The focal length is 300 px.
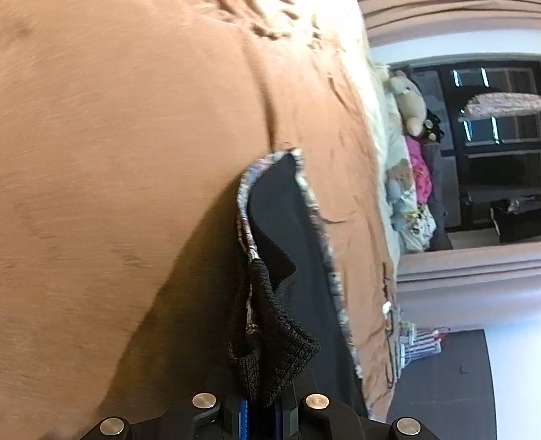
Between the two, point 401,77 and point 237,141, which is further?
point 401,77

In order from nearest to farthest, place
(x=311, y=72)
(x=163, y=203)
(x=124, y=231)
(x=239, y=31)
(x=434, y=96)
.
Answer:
(x=124, y=231), (x=163, y=203), (x=239, y=31), (x=311, y=72), (x=434, y=96)

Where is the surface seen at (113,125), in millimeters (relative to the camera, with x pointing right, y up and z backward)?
(-83, 54, -140)

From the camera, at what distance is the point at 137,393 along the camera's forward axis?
118 mm

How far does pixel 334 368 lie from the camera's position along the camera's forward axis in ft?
1.149

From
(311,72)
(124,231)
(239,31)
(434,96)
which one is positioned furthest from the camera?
(434,96)

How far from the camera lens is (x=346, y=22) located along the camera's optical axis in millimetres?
827

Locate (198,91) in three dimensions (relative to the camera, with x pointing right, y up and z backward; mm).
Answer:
(-55, 104, -218)

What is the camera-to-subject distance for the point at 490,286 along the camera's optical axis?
5.038 feet

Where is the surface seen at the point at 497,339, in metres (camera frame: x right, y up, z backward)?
(1.708, -0.795, -1.617)

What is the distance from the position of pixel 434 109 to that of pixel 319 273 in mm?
2330

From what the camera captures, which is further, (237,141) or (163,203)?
(237,141)

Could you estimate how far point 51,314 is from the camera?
0.300 feet

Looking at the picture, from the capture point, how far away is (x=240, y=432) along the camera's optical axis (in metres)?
0.064

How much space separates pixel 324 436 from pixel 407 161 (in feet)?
5.811

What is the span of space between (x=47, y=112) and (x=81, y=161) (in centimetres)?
3.1

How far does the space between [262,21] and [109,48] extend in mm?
308

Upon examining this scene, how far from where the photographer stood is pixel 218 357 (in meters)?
0.178

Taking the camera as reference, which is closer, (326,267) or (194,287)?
(194,287)

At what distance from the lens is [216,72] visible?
24.7 cm

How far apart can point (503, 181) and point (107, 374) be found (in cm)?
288.9

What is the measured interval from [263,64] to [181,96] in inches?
7.88

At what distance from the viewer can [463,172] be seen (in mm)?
2175
